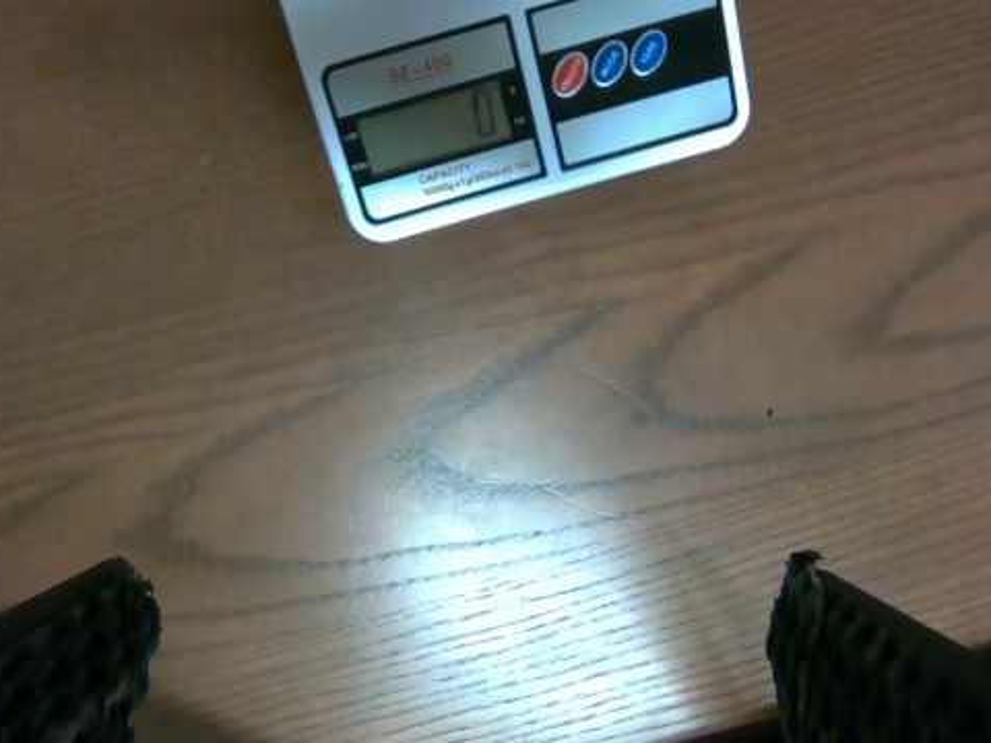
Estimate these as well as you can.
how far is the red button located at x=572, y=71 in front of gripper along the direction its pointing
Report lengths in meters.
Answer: 0.186 m
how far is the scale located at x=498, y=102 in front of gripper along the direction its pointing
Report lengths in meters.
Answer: 0.182 m
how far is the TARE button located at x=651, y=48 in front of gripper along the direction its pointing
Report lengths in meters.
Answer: 0.190 m
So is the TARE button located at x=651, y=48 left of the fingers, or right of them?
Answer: right
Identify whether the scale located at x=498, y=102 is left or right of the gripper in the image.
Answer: right
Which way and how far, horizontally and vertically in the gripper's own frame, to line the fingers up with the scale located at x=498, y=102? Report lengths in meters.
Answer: right by 0.011 m / up by 0.054 m
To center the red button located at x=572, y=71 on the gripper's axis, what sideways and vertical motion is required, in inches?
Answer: right by 1.4 in / up by 2.5 in
